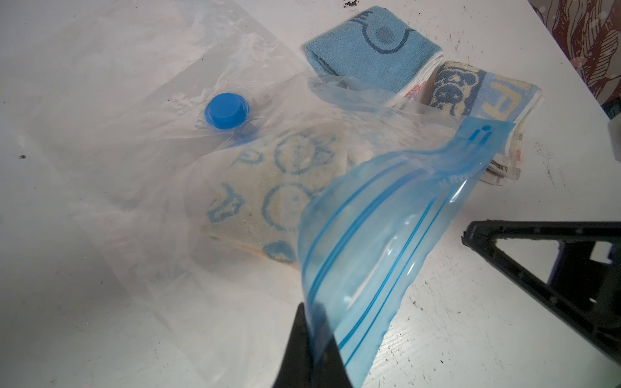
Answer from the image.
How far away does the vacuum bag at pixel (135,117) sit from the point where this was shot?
Looks like 0.261 m.
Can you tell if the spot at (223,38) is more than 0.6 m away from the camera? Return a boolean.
False
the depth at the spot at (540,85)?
Roughly 0.347 m.
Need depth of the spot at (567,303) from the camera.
I'd say 0.114 m.
